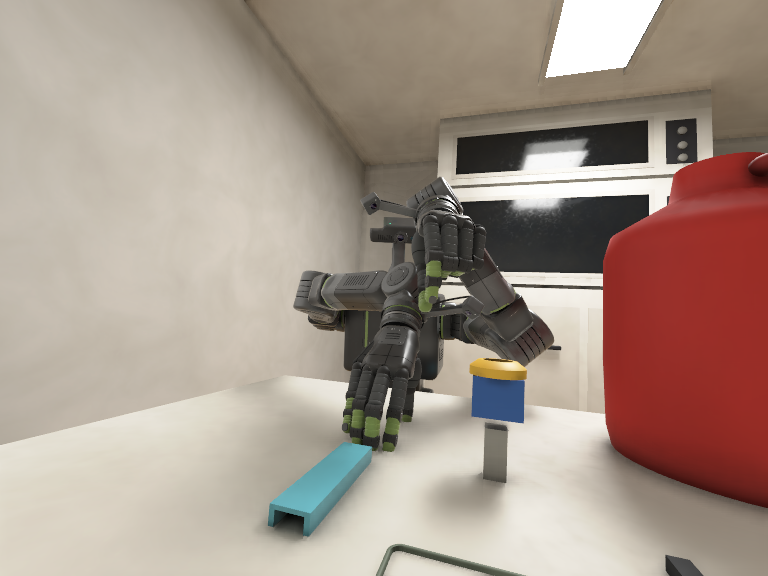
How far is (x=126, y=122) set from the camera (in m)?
1.472

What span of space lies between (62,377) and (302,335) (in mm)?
1756

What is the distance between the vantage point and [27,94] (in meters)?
1.155

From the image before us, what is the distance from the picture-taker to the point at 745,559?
0.218m

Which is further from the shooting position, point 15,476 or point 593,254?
point 593,254

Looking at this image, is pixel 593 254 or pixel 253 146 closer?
pixel 253 146

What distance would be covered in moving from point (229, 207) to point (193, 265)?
0.451 meters

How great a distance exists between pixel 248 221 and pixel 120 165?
32.59 inches

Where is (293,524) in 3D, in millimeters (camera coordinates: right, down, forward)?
(-60, 157, 225)

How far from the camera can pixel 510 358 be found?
604 millimetres

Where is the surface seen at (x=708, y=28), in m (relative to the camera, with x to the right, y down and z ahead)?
(2.039, -1.631, 2.129)

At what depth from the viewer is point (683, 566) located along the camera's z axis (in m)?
0.194

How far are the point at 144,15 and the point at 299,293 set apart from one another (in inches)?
67.80

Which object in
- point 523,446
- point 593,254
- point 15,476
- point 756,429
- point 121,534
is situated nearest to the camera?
point 121,534

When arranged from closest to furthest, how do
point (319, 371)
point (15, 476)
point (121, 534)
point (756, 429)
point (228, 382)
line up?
point (121, 534)
point (15, 476)
point (756, 429)
point (228, 382)
point (319, 371)

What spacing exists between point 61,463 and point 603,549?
42.3cm

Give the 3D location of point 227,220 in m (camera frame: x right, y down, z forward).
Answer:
(-0.953, -0.411, 2.062)

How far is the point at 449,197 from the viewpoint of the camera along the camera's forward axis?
0.492 meters

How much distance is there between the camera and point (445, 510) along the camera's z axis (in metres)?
0.253

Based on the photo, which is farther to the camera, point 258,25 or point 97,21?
point 258,25

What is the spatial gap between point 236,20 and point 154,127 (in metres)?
1.025

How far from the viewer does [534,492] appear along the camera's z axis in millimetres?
289

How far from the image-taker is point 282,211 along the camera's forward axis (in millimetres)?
2610
